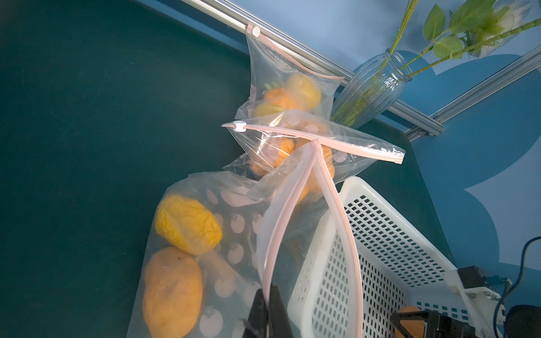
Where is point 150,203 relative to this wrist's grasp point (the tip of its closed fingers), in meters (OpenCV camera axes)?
(-0.160, -0.020, 0.163)

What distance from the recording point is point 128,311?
0.212 meters

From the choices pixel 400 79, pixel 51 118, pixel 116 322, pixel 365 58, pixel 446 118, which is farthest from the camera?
pixel 446 118

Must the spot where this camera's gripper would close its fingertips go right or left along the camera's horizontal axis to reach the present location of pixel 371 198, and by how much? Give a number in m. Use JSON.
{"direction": "right", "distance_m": 0.180}

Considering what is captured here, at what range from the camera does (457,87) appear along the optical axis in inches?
22.43

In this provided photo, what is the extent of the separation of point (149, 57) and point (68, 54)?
10.5 centimetres

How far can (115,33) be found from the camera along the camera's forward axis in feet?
1.059

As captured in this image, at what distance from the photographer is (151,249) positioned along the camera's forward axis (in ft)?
0.761

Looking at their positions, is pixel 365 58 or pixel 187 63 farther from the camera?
pixel 365 58

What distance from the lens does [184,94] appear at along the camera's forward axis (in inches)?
13.42

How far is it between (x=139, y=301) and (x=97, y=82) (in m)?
0.295

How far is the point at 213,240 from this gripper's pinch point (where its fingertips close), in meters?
0.168

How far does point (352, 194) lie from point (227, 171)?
0.218 metres

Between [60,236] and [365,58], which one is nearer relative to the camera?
[60,236]

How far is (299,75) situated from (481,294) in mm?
446

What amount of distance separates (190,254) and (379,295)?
15.13 inches

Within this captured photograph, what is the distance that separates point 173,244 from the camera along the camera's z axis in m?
0.229

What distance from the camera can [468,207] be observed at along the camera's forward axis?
0.540m

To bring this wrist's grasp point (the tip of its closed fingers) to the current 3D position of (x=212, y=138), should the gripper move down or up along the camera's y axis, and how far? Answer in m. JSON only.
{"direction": "up", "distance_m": 0.117}

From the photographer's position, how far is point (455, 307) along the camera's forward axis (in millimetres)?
361

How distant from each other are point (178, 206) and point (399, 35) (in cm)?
45.2

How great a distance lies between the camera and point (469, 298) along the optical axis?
280 mm

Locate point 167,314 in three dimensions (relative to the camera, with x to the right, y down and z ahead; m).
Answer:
(-0.102, 0.129, 0.192)

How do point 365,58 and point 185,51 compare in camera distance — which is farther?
point 365,58

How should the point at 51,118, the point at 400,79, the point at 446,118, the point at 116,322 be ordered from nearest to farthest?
the point at 116,322 → the point at 51,118 → the point at 400,79 → the point at 446,118

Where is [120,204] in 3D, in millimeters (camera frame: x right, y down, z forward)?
(-189, 30, 242)

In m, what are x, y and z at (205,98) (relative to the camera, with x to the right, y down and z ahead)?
(-0.118, -0.144, 0.358)
